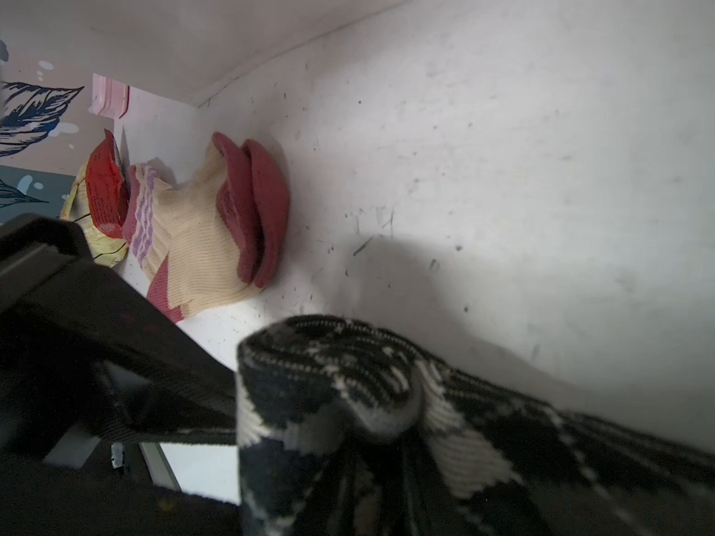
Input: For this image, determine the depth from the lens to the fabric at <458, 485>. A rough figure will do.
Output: About 72 mm.
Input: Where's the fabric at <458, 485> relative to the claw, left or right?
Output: Right.
